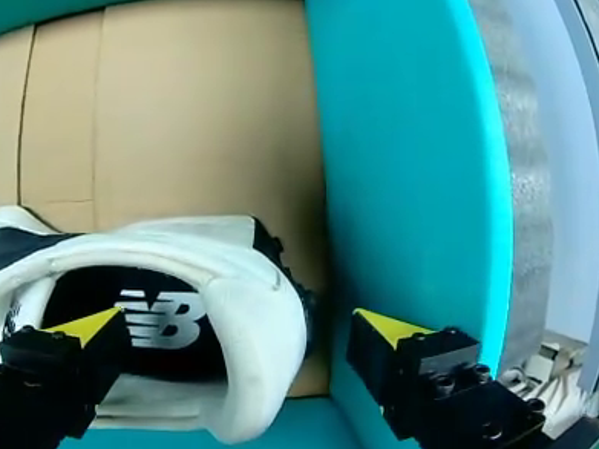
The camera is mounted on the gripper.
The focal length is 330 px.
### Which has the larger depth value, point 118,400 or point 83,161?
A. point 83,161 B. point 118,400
A

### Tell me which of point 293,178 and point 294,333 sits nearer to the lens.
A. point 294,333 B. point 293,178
A

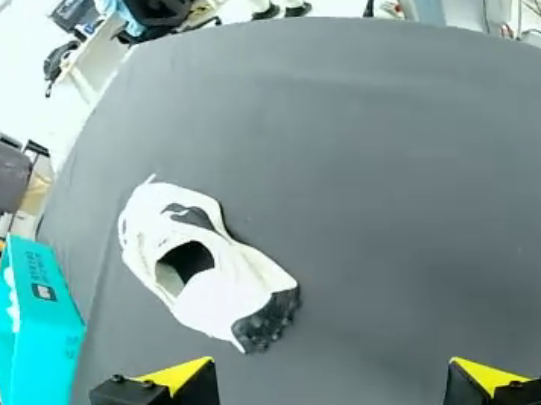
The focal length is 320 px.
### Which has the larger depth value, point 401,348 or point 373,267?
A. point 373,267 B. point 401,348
A

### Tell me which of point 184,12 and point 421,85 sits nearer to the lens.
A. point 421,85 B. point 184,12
A

